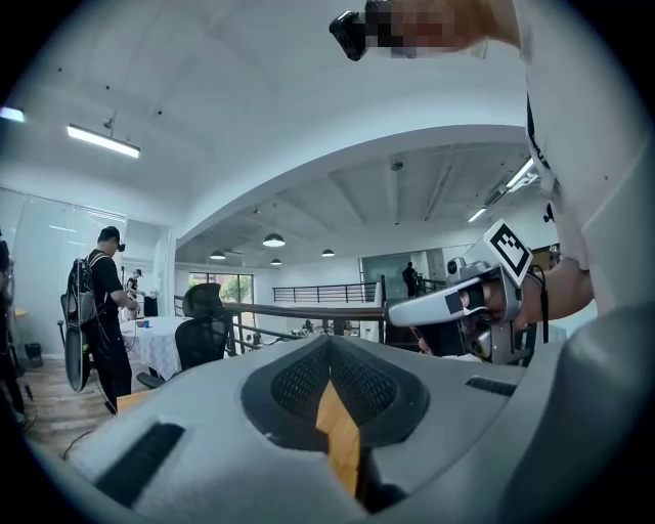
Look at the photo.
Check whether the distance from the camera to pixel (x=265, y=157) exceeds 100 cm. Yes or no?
yes
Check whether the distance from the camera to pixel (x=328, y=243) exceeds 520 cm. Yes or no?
yes
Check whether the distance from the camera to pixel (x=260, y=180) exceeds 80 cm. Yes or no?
yes
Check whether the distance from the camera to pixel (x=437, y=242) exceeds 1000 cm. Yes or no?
no
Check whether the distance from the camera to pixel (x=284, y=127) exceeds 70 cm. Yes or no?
yes
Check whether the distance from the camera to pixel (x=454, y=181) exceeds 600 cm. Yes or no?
no
